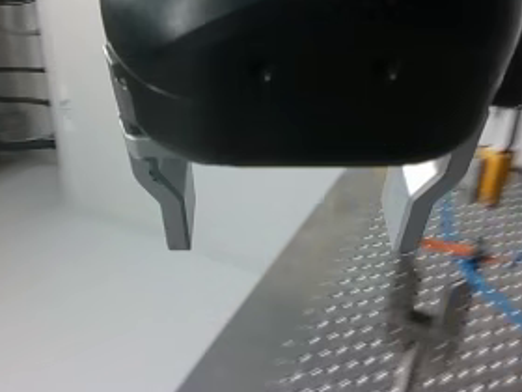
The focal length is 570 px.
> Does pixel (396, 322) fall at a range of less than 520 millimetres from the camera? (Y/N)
Y
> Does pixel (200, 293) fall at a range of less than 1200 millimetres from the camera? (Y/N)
N
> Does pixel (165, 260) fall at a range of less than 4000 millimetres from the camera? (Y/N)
Y
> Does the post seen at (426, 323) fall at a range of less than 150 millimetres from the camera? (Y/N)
N
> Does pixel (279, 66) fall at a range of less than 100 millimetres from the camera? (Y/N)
Y
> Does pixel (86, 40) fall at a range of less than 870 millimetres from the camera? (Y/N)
N
